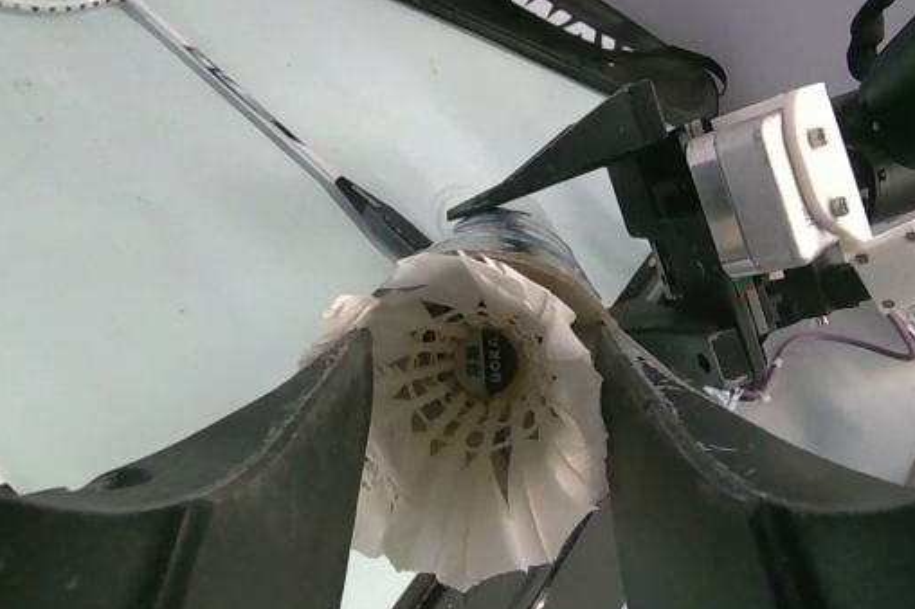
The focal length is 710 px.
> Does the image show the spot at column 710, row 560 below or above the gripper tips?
Below
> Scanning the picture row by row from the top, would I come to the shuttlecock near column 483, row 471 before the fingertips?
No
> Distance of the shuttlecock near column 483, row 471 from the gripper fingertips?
Around 31 mm
